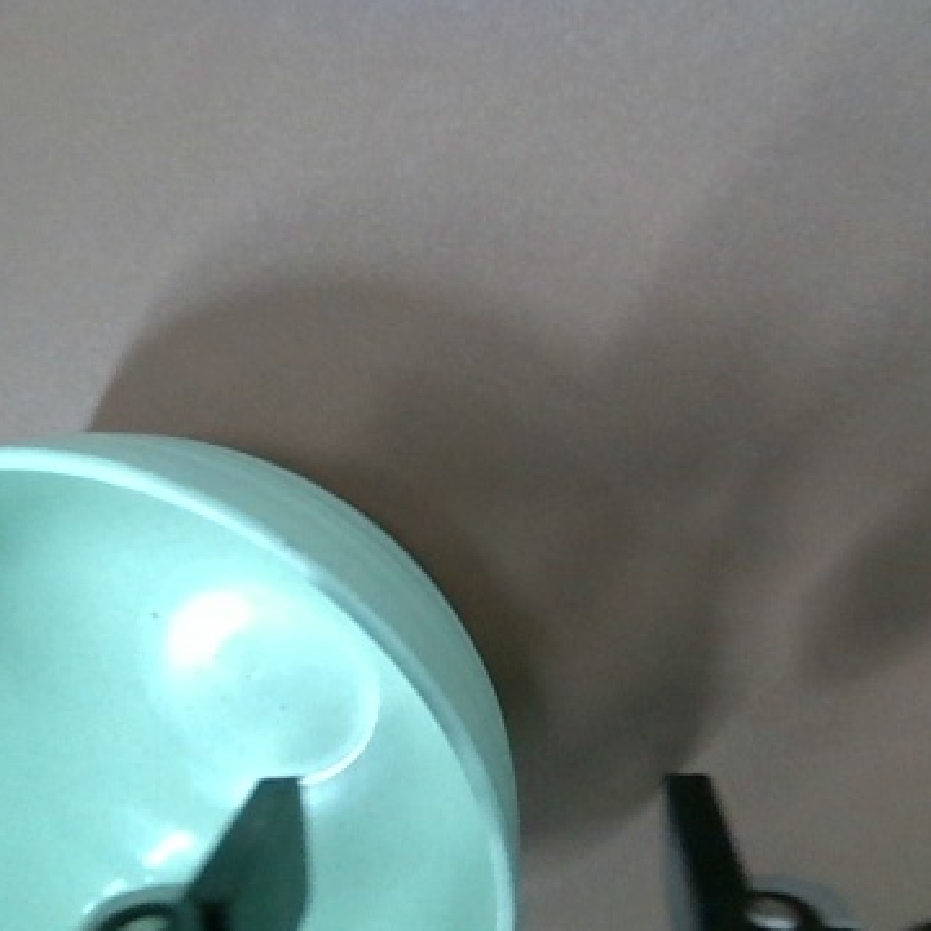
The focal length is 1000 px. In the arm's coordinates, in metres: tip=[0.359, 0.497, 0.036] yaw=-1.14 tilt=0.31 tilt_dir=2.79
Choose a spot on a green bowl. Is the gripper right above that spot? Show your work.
Green bowl: pixel (58, 709)
Spot straight below the gripper: (537, 691)
Offset right in the image ~ -0.087 m
Offset up in the image ~ 0.003 m
Image right, in the arm's axes = (cos(yaw), sin(yaw)) = (cos(-1.14), sin(-1.14)) = (0.418, -0.909)
Image up, in the arm's axes = (-sin(yaw), cos(yaw)) = (0.909, 0.418)
Move = offset right * image right + offset up * image up = -0.087 * (0.418, -0.909) + 0.003 * (0.909, 0.418) = (-0.034, 0.080) m
Target = tip + move = (0.359, 0.497) + (-0.034, 0.080) = (0.325, 0.577) m
Length of the move = sqrt((-0.034)**2 + 0.080**2) = 0.087 m
Lined up (within 0.02 m)? 0.087 >= 0.02, so no
